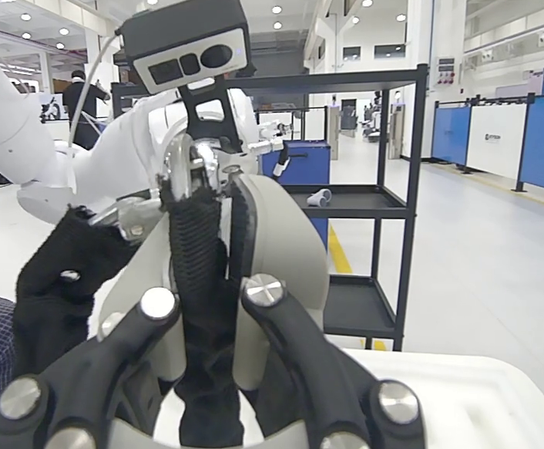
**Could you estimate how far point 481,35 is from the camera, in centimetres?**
610.6 centimetres

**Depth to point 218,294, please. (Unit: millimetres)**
117 millimetres

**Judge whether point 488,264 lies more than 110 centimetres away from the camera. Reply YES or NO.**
YES

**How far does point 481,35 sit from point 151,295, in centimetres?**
753.3 centimetres

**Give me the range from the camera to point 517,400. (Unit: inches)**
19.5 inches

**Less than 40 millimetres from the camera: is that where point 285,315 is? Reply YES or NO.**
NO

